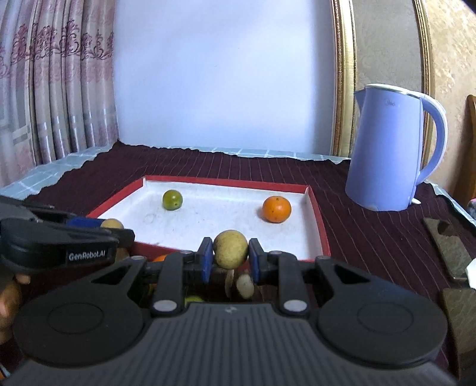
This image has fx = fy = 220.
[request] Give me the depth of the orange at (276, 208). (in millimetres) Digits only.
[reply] 310
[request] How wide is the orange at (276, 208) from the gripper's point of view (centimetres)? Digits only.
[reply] 4.3
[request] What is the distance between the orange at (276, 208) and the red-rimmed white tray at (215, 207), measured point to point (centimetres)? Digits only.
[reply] 10.8
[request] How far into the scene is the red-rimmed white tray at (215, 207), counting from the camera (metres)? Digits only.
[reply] 0.370
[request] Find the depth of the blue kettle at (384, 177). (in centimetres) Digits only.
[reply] 32.6
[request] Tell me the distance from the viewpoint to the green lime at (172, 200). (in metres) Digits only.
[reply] 0.353
